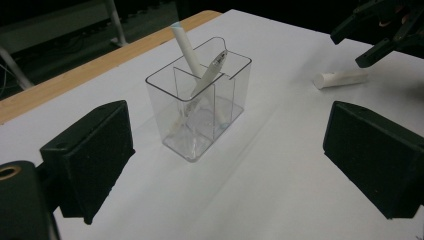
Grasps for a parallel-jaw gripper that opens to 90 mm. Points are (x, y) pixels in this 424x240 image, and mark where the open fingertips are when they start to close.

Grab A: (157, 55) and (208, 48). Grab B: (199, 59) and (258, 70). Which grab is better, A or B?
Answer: A

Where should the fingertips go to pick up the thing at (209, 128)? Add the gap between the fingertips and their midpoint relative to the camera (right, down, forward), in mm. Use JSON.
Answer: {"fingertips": [[167, 49], [198, 58]], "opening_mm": 44, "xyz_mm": [-33, -76, 250]}

